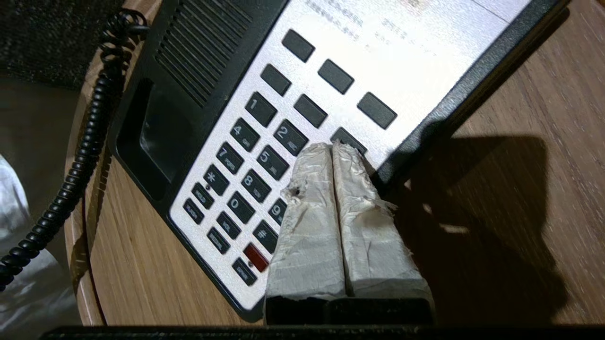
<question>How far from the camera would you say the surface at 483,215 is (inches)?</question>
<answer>5.6 inches.</answer>
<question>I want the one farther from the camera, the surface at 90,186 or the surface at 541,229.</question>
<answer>Farther: the surface at 90,186</answer>
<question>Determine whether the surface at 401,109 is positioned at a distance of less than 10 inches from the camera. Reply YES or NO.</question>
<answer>YES.</answer>
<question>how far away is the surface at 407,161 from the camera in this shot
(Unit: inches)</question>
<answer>4.9 inches from the camera.</answer>
